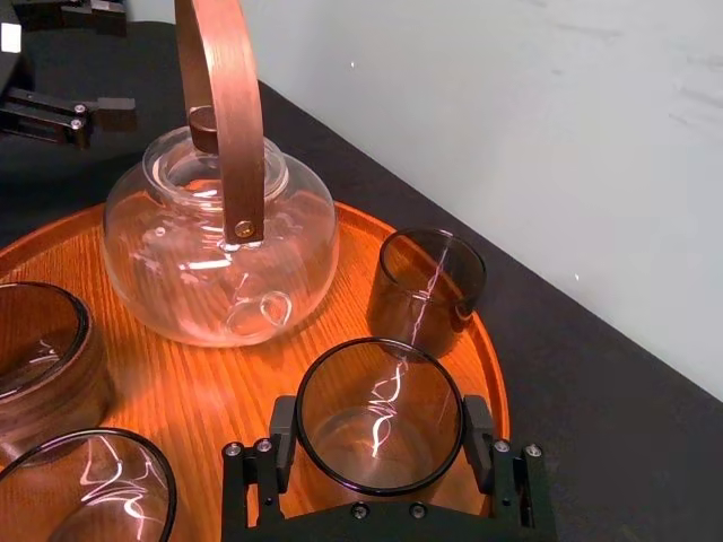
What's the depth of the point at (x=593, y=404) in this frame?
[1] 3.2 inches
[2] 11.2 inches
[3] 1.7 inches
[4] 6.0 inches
2
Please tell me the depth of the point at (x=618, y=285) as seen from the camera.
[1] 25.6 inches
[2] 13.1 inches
2
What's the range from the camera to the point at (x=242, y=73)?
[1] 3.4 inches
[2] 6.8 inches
2
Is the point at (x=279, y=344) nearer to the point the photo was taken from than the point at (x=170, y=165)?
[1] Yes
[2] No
2
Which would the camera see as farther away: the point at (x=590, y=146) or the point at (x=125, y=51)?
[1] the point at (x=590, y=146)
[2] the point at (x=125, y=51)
2
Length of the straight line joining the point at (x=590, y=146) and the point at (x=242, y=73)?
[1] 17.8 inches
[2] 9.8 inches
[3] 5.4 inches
2
